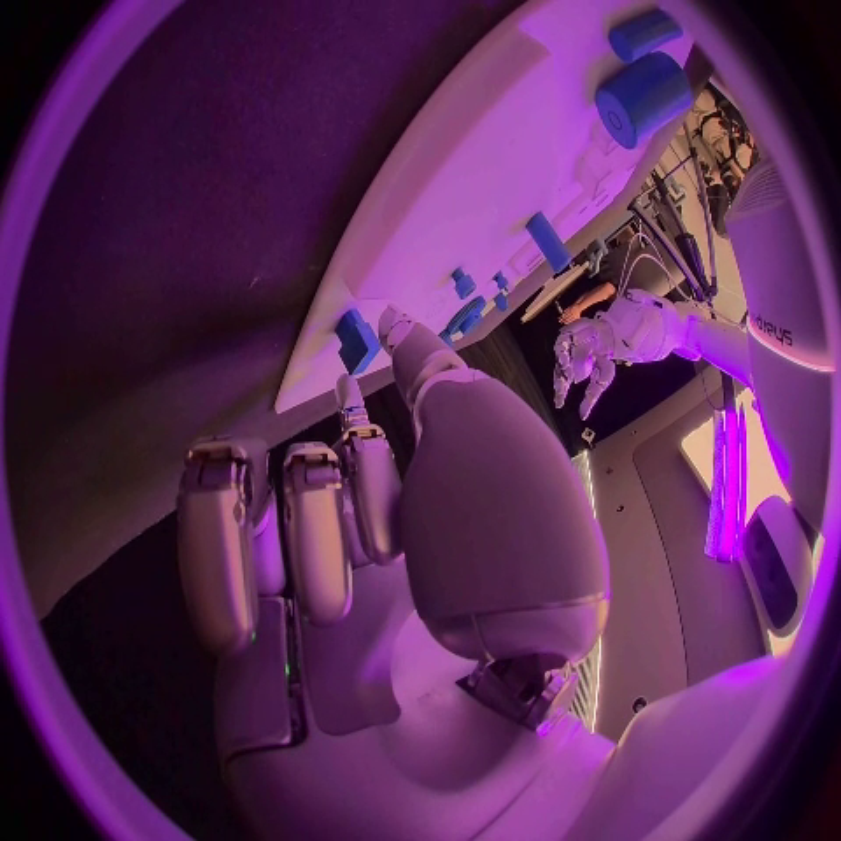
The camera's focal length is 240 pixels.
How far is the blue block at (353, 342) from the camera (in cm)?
13.2
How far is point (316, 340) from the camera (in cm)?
13.2
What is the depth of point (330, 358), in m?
0.163
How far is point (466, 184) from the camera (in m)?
0.075
